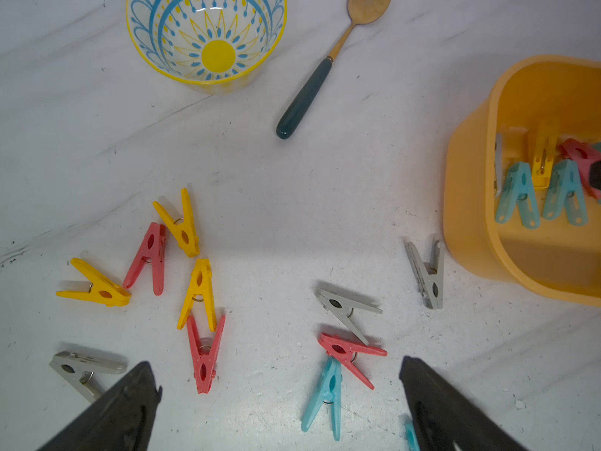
Query: gripper pushed 30cm where it points... still short of the patterned bowl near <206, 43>? Reply YES or NO.
Result: NO
Query: how far the teal clothespin near <519, 193> from gripper fingers
Round it.
Result: 27cm
Query: Along the approach direction, how far is the yellow clothespin near <106, 293> past the fingertips? Round it.
Result: 10cm
